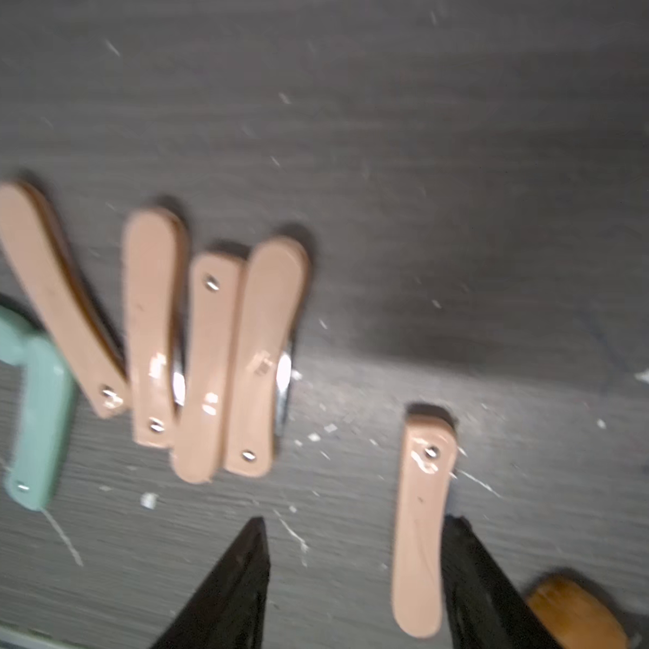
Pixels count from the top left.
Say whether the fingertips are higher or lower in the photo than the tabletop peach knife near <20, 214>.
lower
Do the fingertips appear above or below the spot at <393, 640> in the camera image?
above
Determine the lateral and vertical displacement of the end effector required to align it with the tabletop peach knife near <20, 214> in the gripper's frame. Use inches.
5.8 inches to the left; 2.3 inches up
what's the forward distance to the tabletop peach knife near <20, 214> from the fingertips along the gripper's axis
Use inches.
3.7 inches
